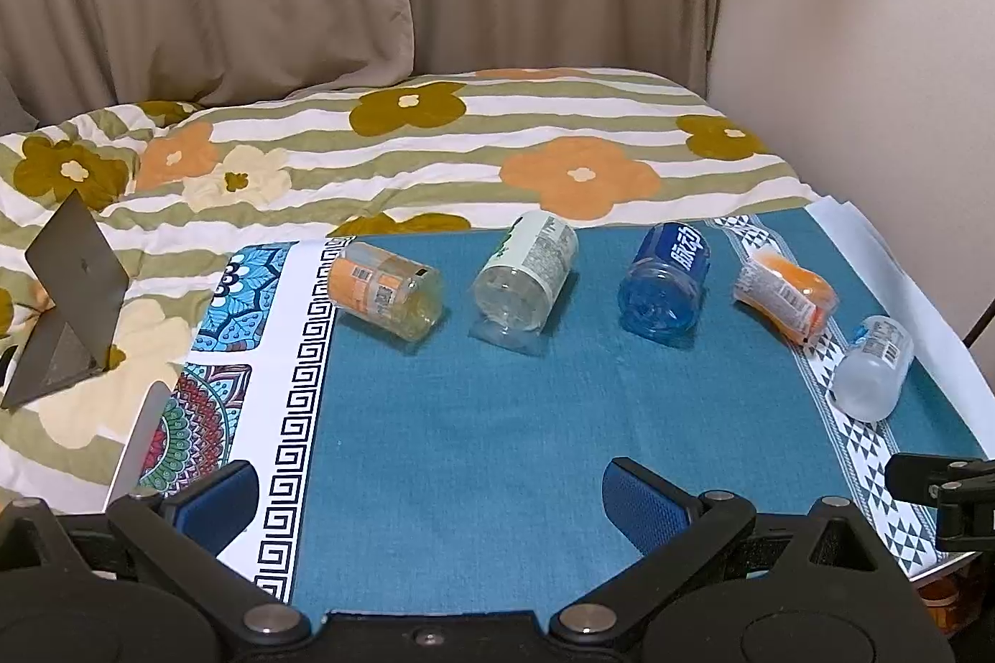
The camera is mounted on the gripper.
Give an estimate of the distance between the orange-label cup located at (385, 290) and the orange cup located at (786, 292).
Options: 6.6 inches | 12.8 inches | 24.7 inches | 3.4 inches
12.8 inches
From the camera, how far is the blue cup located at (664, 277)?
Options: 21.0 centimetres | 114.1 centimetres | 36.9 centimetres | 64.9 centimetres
36.9 centimetres
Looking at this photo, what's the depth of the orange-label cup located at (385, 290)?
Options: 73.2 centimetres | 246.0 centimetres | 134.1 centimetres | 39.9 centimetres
39.9 centimetres
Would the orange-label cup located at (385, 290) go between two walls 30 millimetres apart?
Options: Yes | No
No
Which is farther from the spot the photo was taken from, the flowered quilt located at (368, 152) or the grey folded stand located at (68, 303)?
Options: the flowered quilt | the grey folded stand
the flowered quilt
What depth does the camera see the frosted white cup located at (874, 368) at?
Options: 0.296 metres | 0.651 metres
0.296 metres
